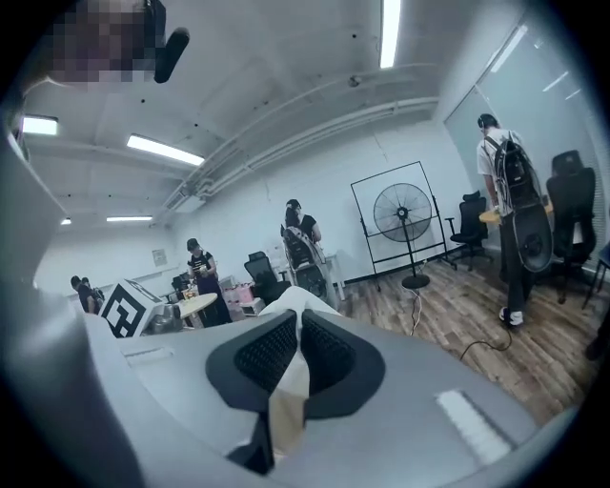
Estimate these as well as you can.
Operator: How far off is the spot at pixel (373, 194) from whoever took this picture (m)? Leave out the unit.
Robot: 2.057
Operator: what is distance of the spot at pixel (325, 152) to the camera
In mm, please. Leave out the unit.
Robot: 2508
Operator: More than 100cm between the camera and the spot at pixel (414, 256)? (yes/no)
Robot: Yes
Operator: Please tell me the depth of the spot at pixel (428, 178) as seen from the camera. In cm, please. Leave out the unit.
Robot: 197.3
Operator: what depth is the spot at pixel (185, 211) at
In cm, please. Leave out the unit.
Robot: 323.4
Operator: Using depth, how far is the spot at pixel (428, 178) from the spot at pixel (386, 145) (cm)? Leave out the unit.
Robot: 96.6
